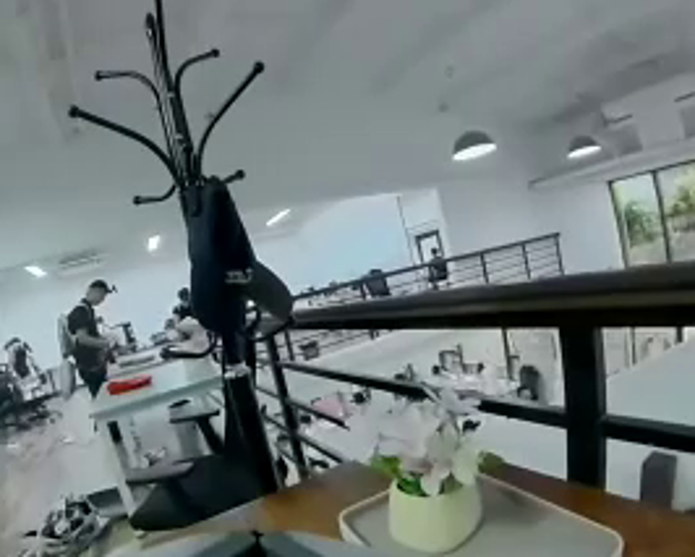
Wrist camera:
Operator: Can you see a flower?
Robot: yes
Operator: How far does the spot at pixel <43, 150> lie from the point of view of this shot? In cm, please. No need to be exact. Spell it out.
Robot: three hundred thirty-five centimetres
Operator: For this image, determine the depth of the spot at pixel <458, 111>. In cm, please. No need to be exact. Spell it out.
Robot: five hundred thirty-five centimetres
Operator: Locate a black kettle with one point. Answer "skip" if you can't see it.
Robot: skip
